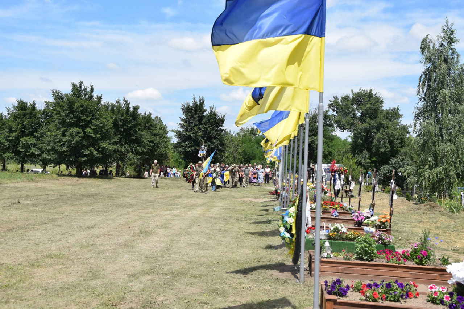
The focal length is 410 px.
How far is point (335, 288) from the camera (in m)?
5.88
